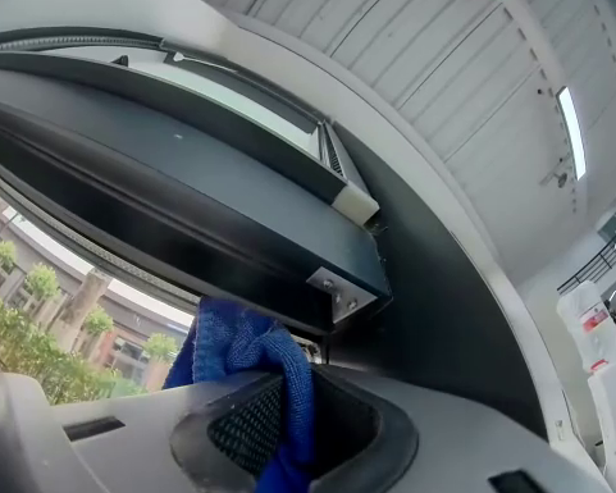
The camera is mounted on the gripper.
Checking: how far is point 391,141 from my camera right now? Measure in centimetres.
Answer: 143.4
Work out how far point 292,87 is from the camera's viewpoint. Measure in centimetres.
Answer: 122.6
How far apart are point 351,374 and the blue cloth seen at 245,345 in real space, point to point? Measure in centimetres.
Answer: 5.7
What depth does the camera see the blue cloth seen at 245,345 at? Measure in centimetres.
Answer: 9.1
